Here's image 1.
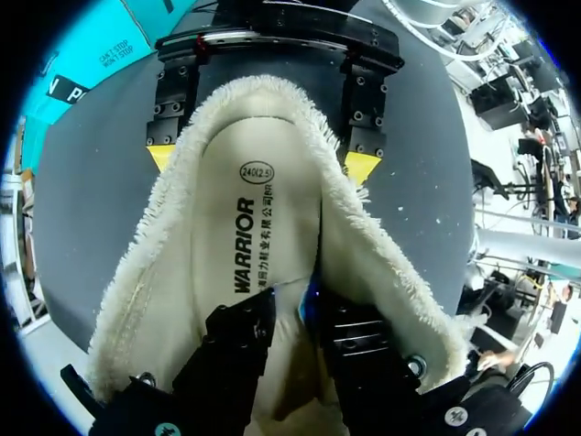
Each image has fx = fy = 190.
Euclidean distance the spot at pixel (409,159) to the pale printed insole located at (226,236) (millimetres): 142
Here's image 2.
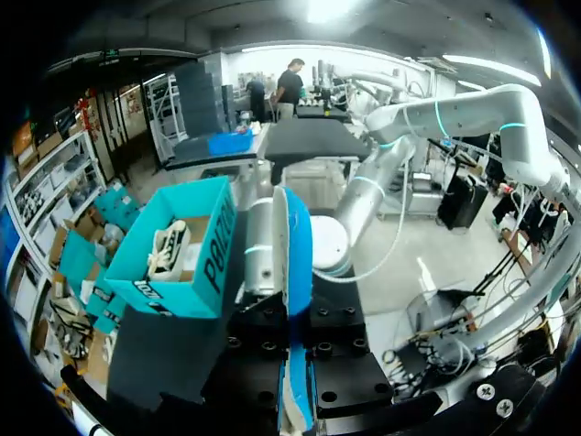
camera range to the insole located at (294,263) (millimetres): 91
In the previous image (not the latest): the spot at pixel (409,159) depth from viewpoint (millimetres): 127
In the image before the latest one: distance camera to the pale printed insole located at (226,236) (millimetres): 95
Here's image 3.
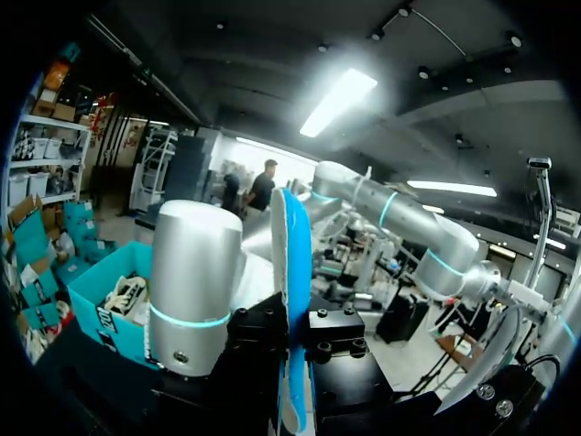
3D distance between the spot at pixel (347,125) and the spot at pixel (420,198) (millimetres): 3567
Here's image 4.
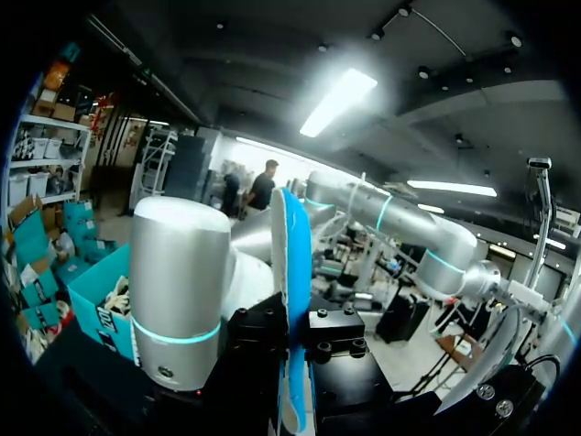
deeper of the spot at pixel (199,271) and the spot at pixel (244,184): spot at pixel (244,184)
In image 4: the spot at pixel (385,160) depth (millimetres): 4075
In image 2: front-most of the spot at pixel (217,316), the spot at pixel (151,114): spot at pixel (217,316)
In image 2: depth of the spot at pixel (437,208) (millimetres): 1609
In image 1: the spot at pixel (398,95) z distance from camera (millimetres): 126
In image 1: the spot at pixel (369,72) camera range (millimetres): 74
